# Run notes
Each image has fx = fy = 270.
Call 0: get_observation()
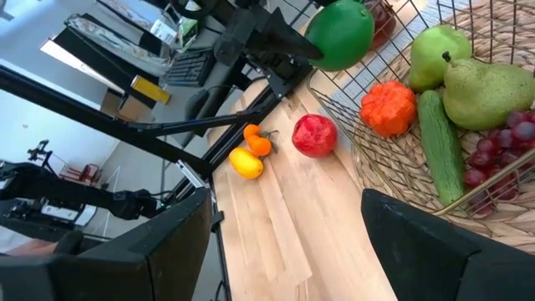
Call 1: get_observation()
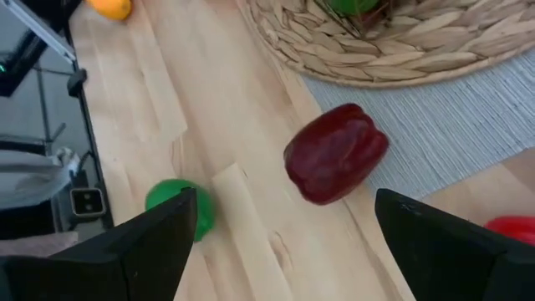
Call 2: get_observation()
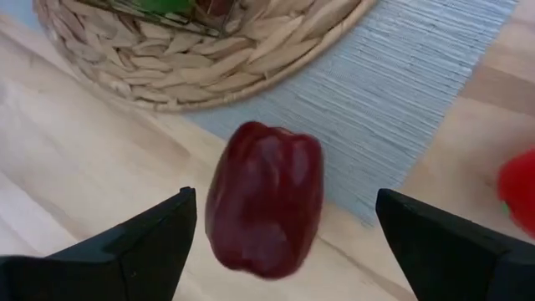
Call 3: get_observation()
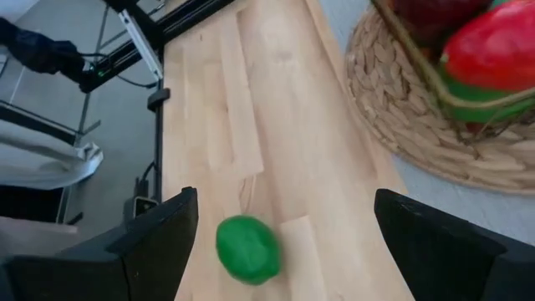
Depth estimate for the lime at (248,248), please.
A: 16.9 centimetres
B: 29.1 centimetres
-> B
